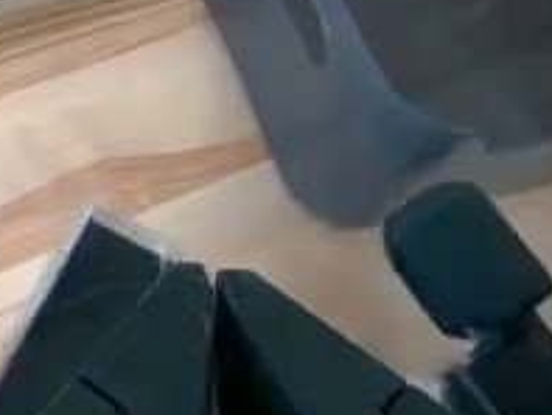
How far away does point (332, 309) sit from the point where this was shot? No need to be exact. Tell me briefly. Estimated at 304mm.
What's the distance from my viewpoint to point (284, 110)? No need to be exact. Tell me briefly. About 311mm.
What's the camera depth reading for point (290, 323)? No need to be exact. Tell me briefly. Its depth is about 90mm.
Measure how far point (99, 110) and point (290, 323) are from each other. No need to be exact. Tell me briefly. approx 231mm
